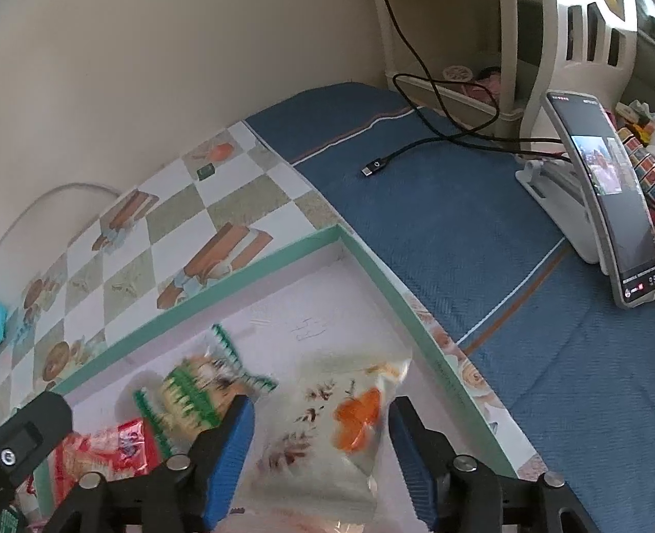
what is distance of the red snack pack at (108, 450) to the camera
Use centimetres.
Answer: The depth is 12.3 cm.
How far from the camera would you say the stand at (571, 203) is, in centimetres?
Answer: 20.1 cm, roughly.
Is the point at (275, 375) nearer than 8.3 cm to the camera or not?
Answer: no
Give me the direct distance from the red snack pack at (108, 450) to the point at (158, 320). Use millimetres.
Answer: Somewhere around 89 mm.
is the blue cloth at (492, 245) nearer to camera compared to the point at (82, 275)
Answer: yes
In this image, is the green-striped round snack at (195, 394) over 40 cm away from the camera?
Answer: no
